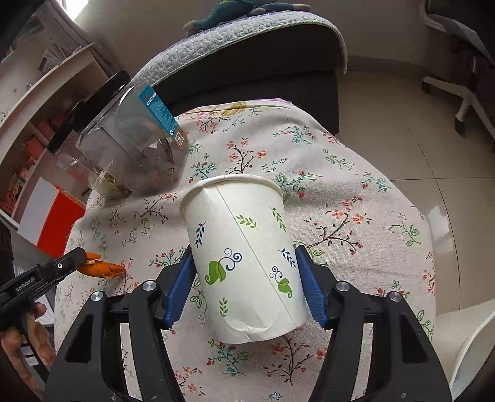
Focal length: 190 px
Prompt: right or left: where does the cup have to go to get to the jars?
Response: left

Prompt: I need the cloth at pixel <355, 201> at the jars. Do I move it left or right in the picture?
Response: left

Prompt: Relative to the peel, is the cup on the left or the right in the image?
Response: right

